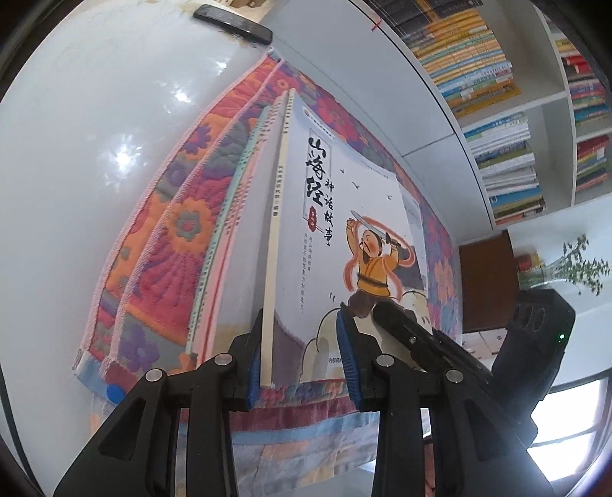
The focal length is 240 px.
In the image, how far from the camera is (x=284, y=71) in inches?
11.03

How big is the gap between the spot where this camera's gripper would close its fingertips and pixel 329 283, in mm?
34

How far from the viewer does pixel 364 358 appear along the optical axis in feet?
0.266

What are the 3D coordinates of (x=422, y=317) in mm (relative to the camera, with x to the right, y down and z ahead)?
(103, 54, 181)

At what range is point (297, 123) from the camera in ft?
0.552

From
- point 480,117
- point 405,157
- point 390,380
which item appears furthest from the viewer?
point 405,157

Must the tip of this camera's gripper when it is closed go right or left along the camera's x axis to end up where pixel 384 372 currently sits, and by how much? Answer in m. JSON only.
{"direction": "right", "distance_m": 0.028}

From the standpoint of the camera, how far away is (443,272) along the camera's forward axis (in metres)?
0.545

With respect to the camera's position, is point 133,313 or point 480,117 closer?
point 133,313

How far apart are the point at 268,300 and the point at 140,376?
0.343 ft

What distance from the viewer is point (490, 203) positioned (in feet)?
2.084

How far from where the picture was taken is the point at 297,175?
15.5cm

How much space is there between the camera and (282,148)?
153 millimetres

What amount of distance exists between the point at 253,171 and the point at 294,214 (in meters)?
0.039

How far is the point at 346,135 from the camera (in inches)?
13.45

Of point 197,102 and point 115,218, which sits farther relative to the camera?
point 197,102

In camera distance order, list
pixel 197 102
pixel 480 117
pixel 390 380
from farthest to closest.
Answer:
pixel 480 117 → pixel 197 102 → pixel 390 380

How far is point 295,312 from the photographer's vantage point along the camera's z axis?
129 millimetres

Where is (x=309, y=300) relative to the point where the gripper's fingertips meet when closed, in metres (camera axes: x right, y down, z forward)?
(0.004, -0.008, 0.008)

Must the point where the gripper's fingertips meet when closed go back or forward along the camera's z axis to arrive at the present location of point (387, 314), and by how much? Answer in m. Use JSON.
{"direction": "forward", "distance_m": 0.032}

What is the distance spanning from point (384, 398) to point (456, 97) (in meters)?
0.641

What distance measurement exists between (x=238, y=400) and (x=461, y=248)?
1.004 metres

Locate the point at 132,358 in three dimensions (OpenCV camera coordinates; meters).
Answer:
(-0.110, 0.066, 0.111)

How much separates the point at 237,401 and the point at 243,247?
0.274ft

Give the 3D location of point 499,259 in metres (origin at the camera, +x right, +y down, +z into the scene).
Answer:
(0.736, 0.015, 0.658)

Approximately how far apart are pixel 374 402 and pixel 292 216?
113mm

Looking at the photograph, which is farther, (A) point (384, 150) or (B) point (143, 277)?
(A) point (384, 150)
